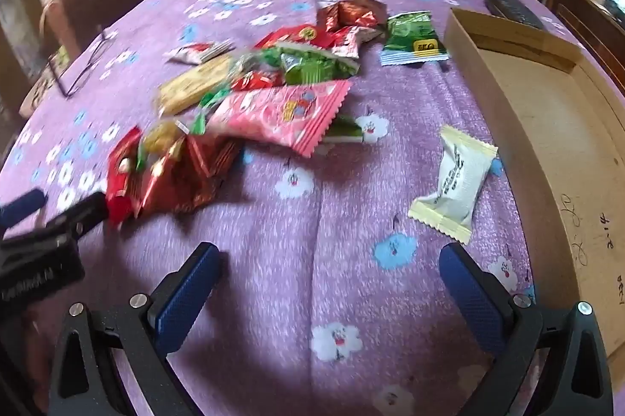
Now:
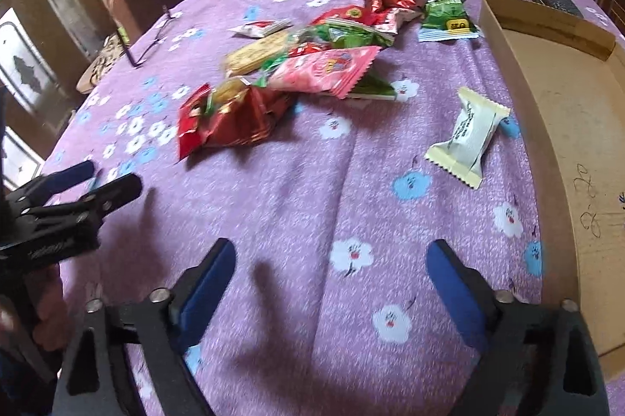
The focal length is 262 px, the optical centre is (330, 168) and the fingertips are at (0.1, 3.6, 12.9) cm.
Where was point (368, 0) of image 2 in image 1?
[320, 17]
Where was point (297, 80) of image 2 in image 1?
[246, 126]
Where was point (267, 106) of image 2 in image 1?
[209, 164]
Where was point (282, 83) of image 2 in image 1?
[226, 129]
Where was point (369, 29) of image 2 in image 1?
[327, 54]
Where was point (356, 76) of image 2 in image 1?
[323, 124]
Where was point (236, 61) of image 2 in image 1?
[169, 95]
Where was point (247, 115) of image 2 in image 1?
[185, 173]
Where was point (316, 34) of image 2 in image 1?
[263, 59]
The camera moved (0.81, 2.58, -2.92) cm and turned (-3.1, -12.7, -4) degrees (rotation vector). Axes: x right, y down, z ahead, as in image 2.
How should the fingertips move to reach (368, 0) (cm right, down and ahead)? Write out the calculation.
Match in image 1: (320, 17)
Lens distortion: too large to triangulate
Depth: about 22.7 cm
Right of the camera: about 3.9 cm
Down from the camera: about -17.4 cm
Offset = (right, down, depth) - fingertips = (3.9, -17.4, 22.7) - (0.1, 3.6, 12.9) = (3.8, -21.0, 9.8) cm
Between the fingers? no
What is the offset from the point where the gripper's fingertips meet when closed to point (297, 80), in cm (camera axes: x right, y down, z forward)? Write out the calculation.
Match in image 1: (246, 126)
Lens distortion: too large to triangulate
Depth: about 15.2 cm
Right of the camera: about -2.0 cm
Down from the camera: about -5.4 cm
Offset = (right, down, depth) - fingertips = (-2.0, -5.4, 15.2) - (0.1, 3.6, 12.9) = (-2.1, -9.0, 2.3) cm
Between the fingers? no
